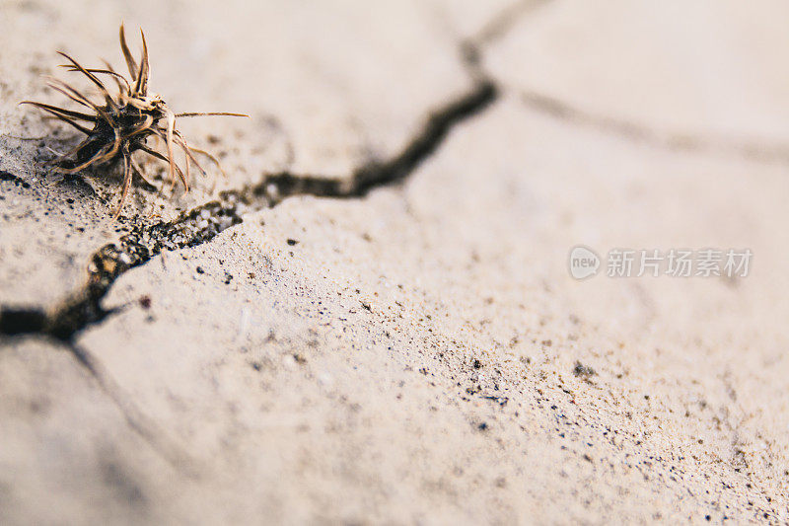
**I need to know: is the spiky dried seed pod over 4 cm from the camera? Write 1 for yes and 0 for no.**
1

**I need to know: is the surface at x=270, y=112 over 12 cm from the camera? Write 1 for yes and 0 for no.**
0

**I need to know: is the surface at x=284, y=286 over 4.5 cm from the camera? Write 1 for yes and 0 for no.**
1

